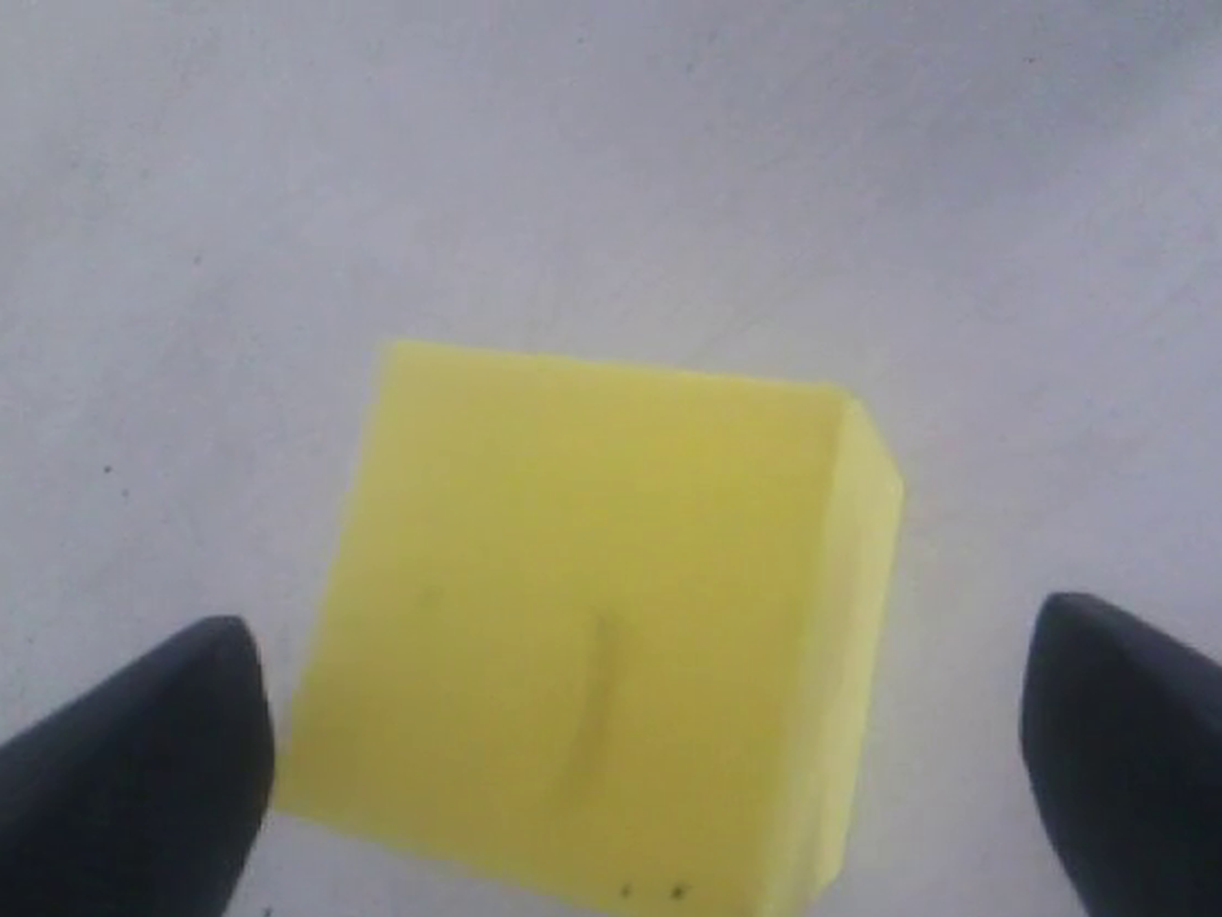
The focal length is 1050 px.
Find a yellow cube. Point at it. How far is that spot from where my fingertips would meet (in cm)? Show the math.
Where the fingertips would meet: at (625, 725), depth ~ 12.1 cm
Yellow cube: at (580, 551), depth ~ 11.8 cm
Ahead = object depth - fingertip depth = 11.8 - 12.1 = -0.3 cm
Right of the fingertips ~ -0.5 cm
Down from the fingertips ~ -2.0 cm
Distance = sqrt(ahead**2 + right**2 + down**2) = sqrt((-0.3)**2 + (-0.5)**2 + (-2.0)**2) = 2.1 cm
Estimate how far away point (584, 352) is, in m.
0.20
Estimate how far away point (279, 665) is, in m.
0.20
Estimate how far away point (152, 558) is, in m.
0.22
